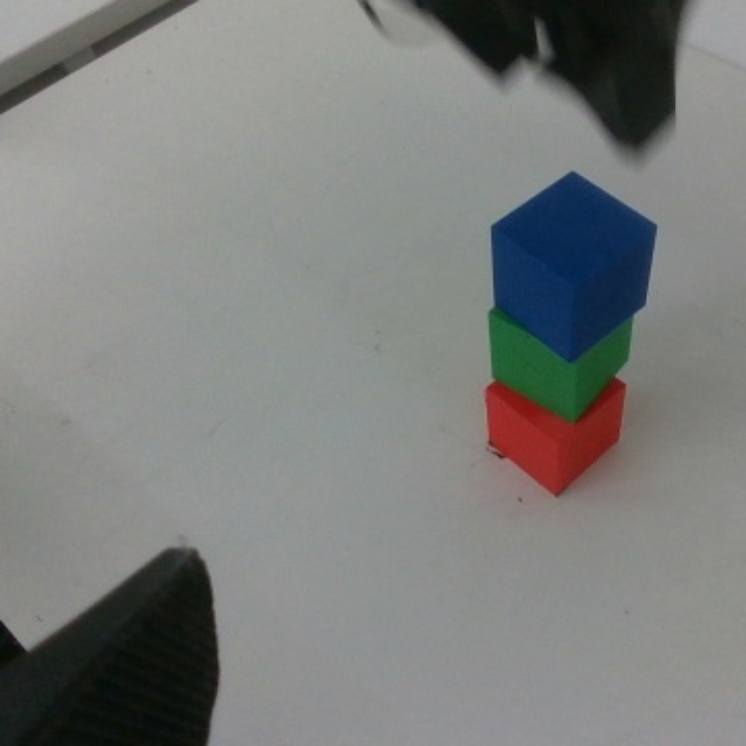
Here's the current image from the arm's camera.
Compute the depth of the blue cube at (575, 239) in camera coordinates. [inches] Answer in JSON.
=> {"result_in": 15}
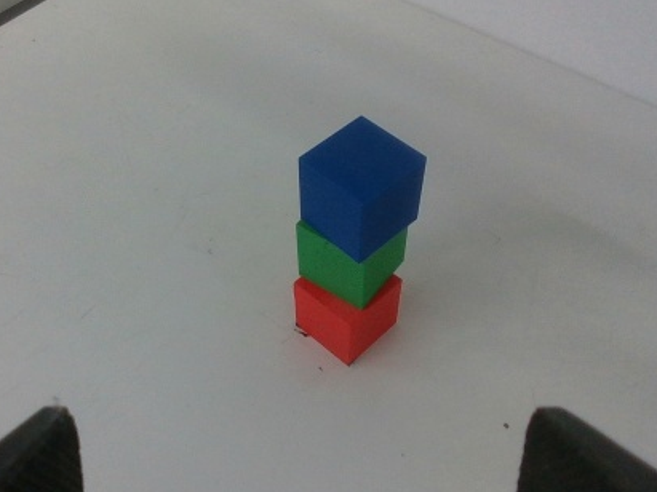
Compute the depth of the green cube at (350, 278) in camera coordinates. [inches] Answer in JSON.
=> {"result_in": 16}
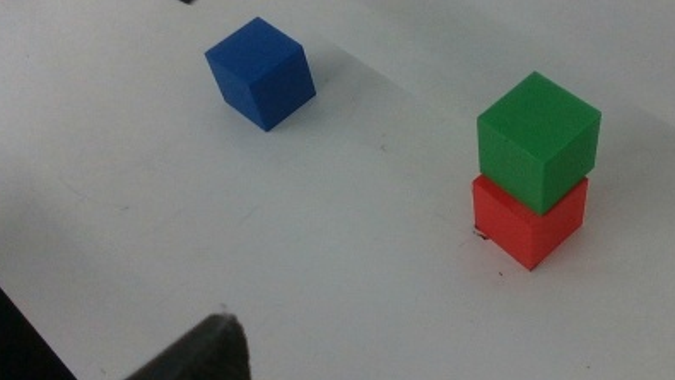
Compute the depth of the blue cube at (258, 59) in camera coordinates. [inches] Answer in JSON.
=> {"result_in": 21}
